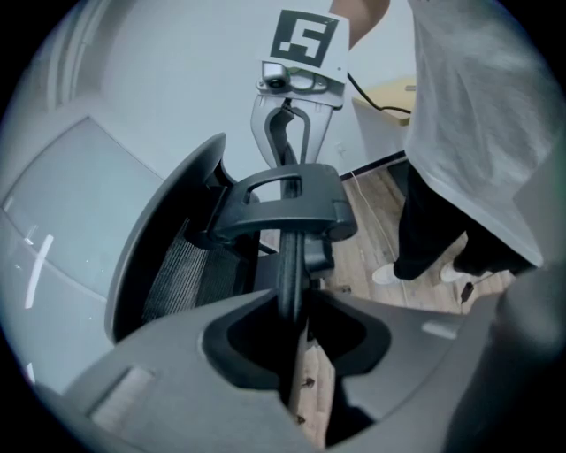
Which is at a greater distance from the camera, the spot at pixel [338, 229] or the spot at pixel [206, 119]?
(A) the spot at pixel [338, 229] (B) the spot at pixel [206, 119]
B
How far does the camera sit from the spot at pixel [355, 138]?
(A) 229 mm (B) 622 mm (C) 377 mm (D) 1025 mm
D
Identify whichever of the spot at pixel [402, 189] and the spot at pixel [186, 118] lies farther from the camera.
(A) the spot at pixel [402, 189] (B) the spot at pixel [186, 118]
A
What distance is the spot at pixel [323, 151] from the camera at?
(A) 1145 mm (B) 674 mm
A
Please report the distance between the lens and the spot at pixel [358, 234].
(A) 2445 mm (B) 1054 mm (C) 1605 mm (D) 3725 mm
B
